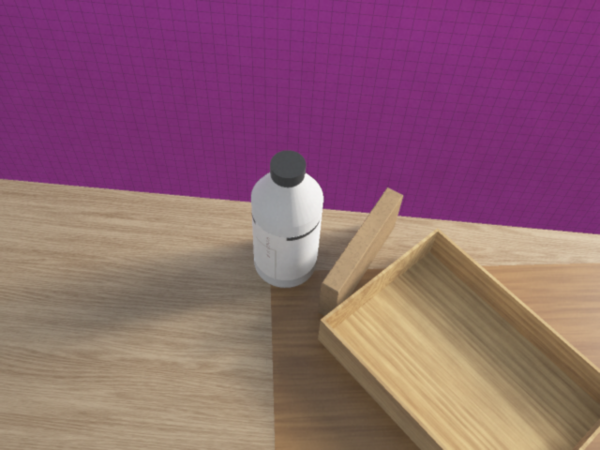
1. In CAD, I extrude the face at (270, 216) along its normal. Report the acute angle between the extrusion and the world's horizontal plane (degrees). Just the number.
32
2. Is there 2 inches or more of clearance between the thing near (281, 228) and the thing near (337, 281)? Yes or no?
no
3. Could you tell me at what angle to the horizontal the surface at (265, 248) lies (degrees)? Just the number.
90
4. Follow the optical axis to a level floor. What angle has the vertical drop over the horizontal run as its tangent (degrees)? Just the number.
56
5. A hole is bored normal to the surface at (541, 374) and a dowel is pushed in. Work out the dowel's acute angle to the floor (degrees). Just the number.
90
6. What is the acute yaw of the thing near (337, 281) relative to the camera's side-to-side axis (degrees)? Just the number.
58
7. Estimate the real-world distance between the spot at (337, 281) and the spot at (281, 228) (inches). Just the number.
3
